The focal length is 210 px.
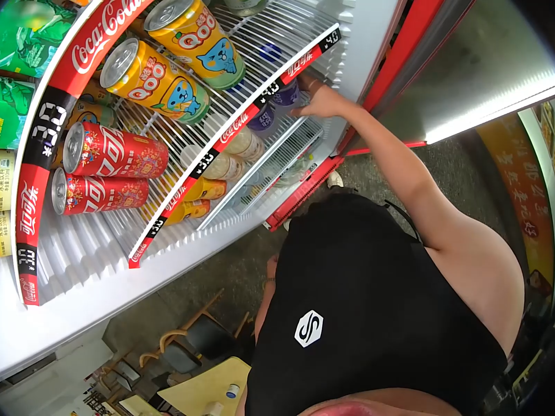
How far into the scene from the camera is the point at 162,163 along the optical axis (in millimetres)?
254

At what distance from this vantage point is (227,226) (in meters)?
0.744

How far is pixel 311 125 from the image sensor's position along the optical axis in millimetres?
819

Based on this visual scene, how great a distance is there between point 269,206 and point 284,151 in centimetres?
36.8

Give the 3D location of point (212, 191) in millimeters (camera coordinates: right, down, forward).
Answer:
(-139, -37, 442)

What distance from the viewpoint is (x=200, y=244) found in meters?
0.531

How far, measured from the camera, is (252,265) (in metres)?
1.616

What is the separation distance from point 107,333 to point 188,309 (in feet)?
6.413

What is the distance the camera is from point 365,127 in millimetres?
370

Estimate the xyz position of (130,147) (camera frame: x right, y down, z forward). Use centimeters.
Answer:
(-16.2, -6.9, 18.9)

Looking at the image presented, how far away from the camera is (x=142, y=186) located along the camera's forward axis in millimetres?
260

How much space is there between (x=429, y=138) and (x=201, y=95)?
1271 mm

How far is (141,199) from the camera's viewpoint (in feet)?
0.868

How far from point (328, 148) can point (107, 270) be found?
109.5 cm

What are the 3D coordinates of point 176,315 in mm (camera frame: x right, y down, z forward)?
(-1002, 1089, 1775)

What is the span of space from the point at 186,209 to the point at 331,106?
14.41 inches

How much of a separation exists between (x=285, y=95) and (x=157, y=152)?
0.261 metres

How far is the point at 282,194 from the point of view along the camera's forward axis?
3.815ft
